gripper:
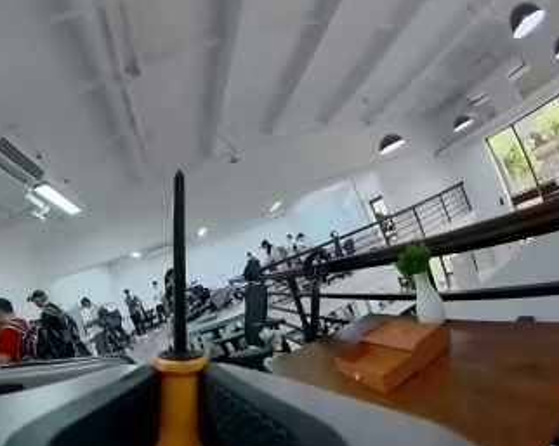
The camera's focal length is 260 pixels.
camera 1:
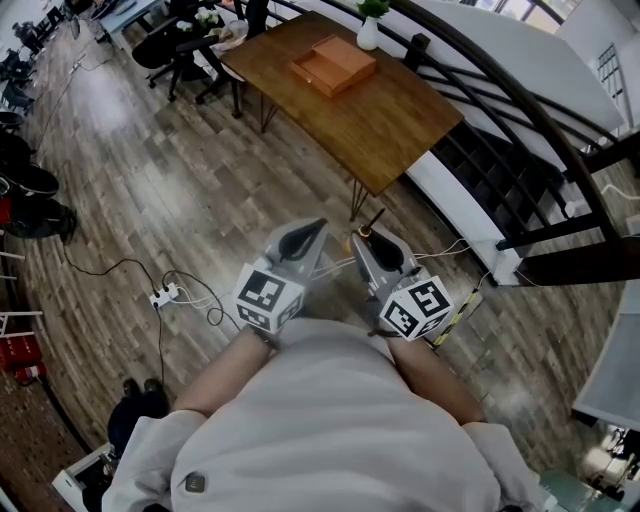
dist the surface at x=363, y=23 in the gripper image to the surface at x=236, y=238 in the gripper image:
14.3 feet.
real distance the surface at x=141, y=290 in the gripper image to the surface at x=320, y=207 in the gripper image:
14.5 feet.
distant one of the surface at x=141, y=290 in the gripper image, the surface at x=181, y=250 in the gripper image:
The surface at x=141, y=290 in the gripper image.
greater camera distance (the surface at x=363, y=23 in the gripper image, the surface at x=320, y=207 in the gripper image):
The surface at x=320, y=207 in the gripper image.
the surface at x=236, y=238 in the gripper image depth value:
18.0 feet.
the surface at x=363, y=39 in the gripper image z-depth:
13.0 feet.
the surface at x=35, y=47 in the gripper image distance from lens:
4.6 feet.
